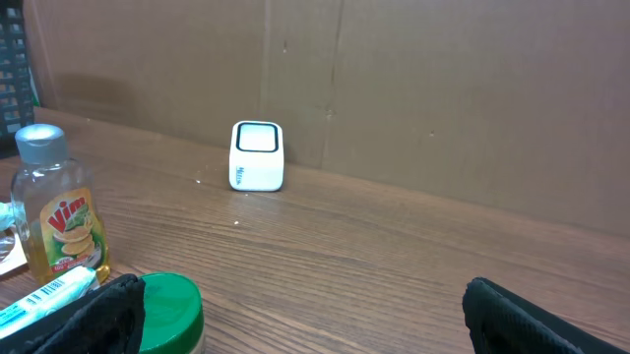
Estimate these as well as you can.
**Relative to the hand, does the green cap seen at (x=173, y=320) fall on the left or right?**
Left.

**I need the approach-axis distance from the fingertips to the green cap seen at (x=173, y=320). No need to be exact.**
About 75 millimeters.

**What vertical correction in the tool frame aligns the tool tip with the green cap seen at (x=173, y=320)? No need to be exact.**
99 millimeters down.

